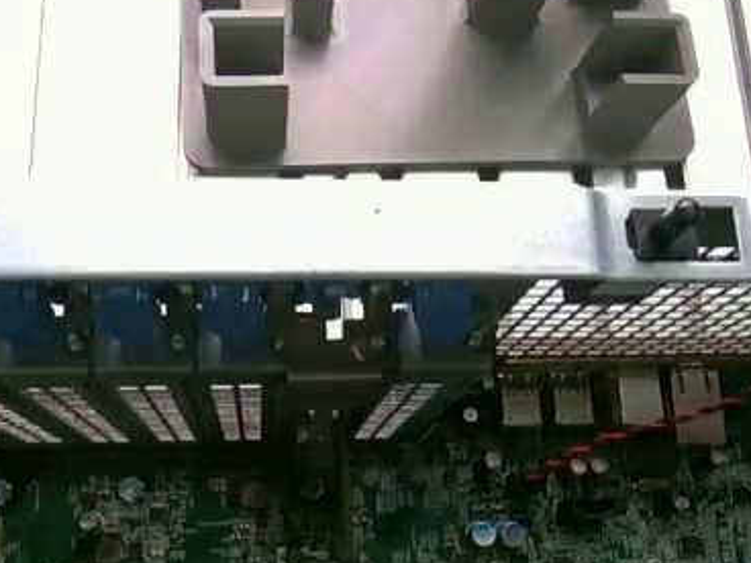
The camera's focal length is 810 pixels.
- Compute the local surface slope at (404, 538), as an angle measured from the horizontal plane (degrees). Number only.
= 0
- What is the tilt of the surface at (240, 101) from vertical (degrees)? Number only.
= 6
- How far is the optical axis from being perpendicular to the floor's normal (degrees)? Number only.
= 69
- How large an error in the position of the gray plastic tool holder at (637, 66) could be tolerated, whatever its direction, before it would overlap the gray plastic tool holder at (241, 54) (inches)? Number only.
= 4.6
